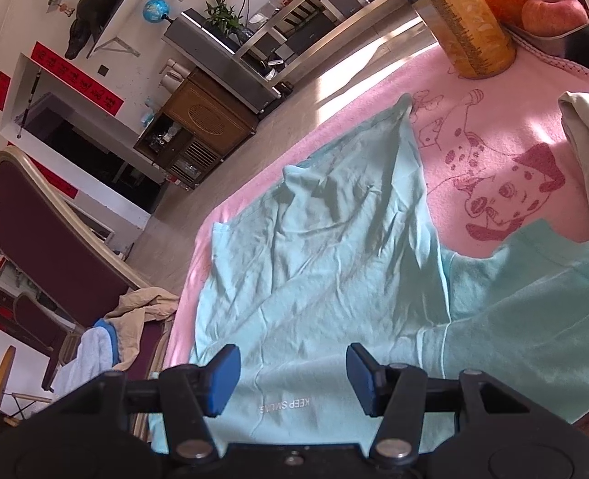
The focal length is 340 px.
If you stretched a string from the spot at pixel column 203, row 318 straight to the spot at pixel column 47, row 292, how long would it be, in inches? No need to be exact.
23

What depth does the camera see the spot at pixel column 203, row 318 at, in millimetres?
469

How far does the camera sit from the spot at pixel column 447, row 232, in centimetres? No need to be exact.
26

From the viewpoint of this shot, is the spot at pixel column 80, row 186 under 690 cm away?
Yes.

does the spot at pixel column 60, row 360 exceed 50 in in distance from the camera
Yes.

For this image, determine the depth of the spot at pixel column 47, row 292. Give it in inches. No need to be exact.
28

